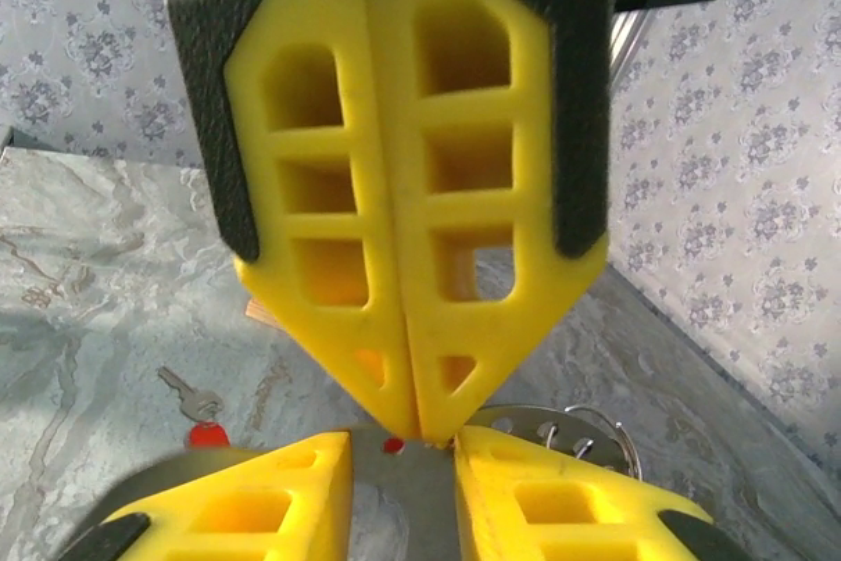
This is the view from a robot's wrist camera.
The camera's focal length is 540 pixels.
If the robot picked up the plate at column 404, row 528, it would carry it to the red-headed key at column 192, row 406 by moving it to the left in the frame.
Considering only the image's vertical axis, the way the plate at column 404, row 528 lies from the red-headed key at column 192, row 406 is down.
